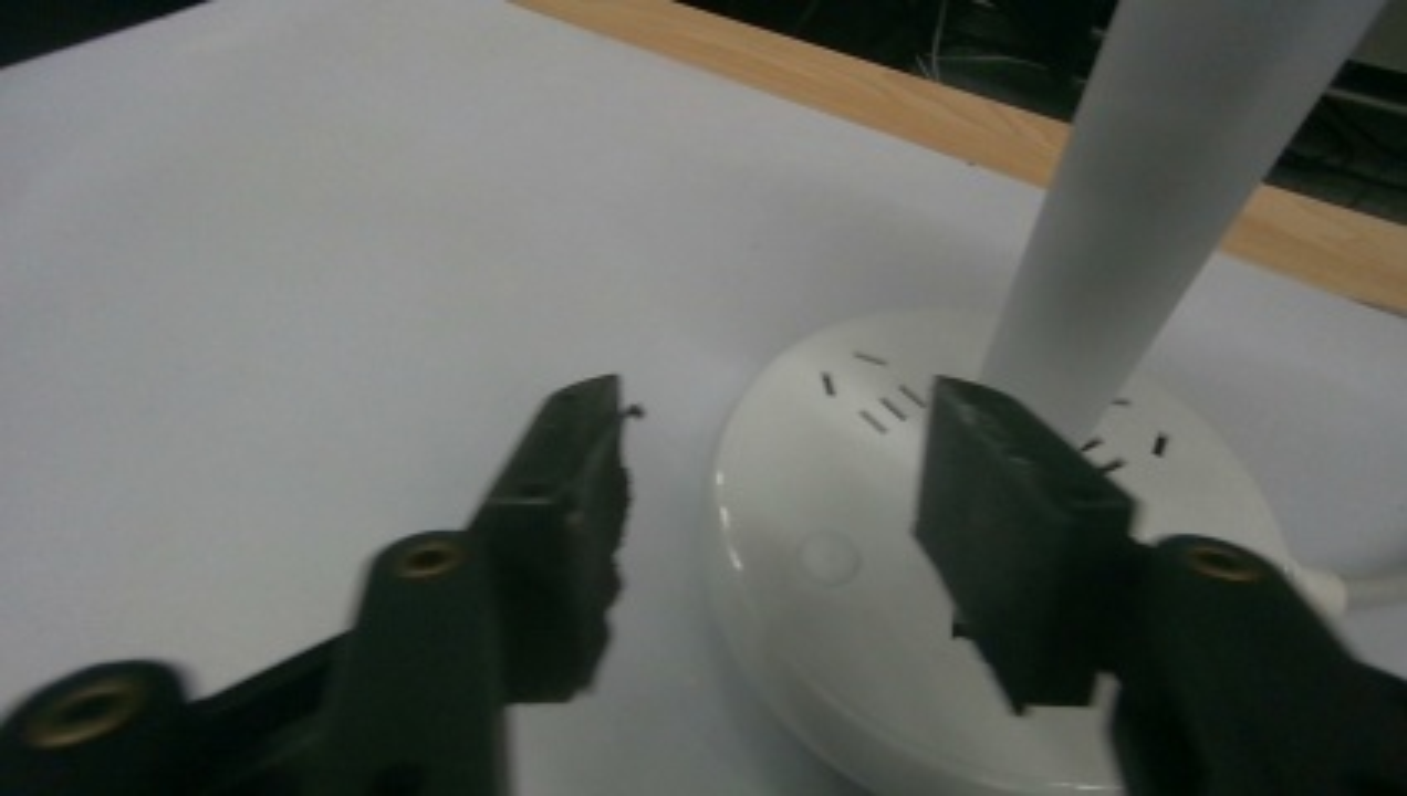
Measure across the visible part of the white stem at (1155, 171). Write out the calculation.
Real span ~ 2.3 cm
Edge pixels: (1075, 116), (1228, 221)
Span in pixels = sqrt((1228 - 1075)**2 + (221 - 116)**2) = 186 px
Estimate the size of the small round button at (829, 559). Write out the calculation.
Real span ~ 1.1 cm
Edge pixels: (808, 538), (851, 580)
Span in pixels = sqrt((851 - 808)**2 + (580 - 538)**2) = 60 px
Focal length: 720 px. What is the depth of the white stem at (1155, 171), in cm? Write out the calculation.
Distance from the camera = focal length * real span / span in pixels = 720 * 2.3 / 186 = 8.9 cm
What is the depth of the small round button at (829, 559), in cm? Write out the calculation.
Distance from the camera = focal length * real span / span in pixels = 720 * 1.1 / 60 = 13.2 cm
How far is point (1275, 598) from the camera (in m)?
0.062
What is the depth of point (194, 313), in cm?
22.7
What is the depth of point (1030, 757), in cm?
11.7
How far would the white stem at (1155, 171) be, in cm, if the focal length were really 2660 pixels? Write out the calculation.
Distance from the camera = focal length * real span / span in pixels = 2660 * 2.3 / 186 = 32.9 cm
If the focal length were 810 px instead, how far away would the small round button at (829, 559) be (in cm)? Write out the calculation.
Distance from the camera = focal length * real span / span in pixels = 810 * 1.1 / 60 = 14.9 cm
